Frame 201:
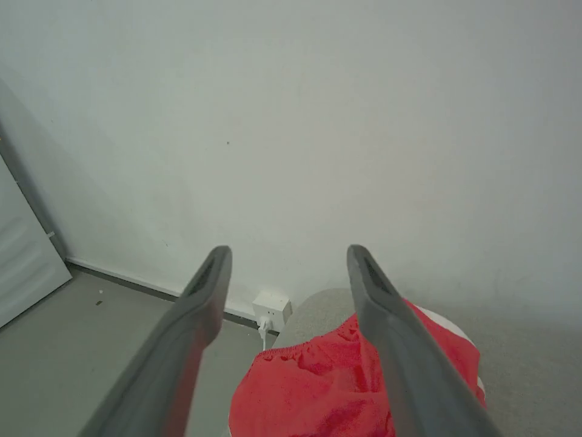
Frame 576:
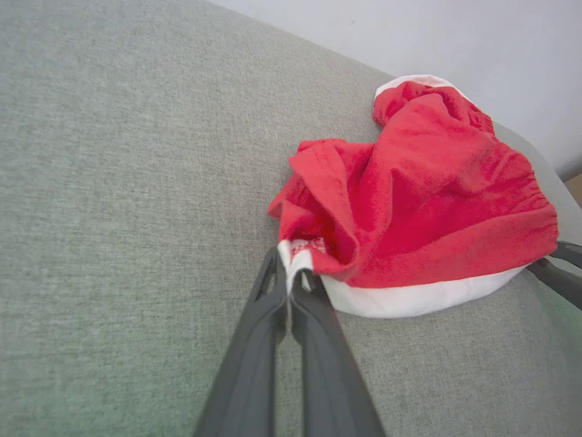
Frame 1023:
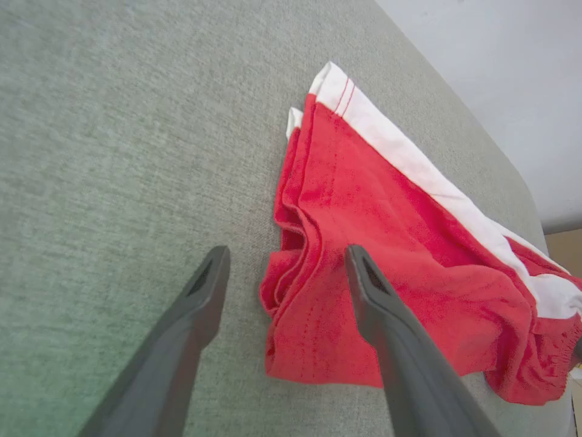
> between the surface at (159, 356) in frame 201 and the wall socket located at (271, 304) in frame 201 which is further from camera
The wall socket located at (271, 304) in frame 201
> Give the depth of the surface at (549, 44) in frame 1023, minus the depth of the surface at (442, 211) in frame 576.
229 millimetres
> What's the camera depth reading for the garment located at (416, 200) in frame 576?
170 millimetres
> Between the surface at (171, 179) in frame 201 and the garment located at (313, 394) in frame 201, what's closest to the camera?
The garment located at (313, 394) in frame 201
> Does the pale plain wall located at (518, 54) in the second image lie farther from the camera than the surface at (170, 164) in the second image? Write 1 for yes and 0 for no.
1
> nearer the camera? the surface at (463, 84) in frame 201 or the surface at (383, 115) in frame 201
The surface at (463, 84) in frame 201
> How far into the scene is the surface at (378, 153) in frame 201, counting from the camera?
481 millimetres
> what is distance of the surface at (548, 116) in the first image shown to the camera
358 millimetres
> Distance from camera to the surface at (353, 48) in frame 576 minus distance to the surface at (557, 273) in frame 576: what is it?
252 millimetres
